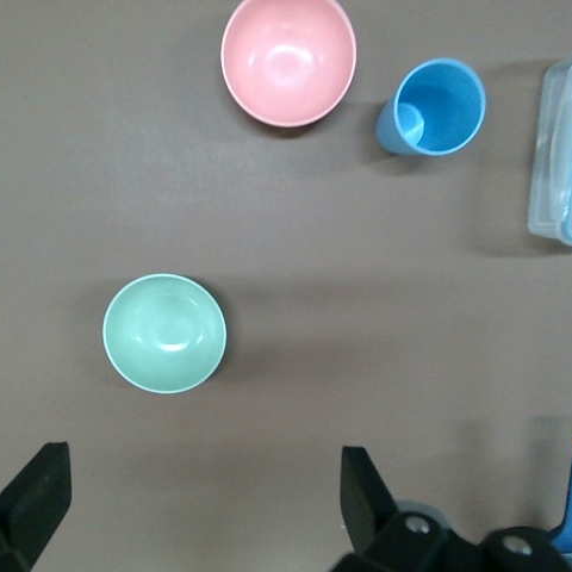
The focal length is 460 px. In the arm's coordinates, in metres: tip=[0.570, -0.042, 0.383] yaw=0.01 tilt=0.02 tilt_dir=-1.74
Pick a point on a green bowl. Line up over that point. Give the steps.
Green bowl: at (163, 330)
Where the gripper would land: (229, 293)
Error right in the picture ≈ -0.077 m
Error up in the picture ≈ -0.042 m
Picture right, in the arm's axes = (cos(yaw), sin(yaw)) = (cos(0.01), sin(0.01)) = (1.000, 0.010)
Picture up, in the arm's axes = (-sin(yaw), cos(yaw)) = (-0.010, 1.000)
Move = error right × picture right + error up × picture up = -0.077 × (1.000, 0.010) + (-0.042) × (-0.010, 1.000) = (-0.077, -0.043) m
New position = tip + move = (0.570, -0.042) + (-0.077, -0.043) = (0.493, -0.085) m
Distance to move = √((-0.077)² + (-0.043)²) = 0.088 m
Lined up before the move (within 0.02 m)? 0.088 ≥ 0.02, so no
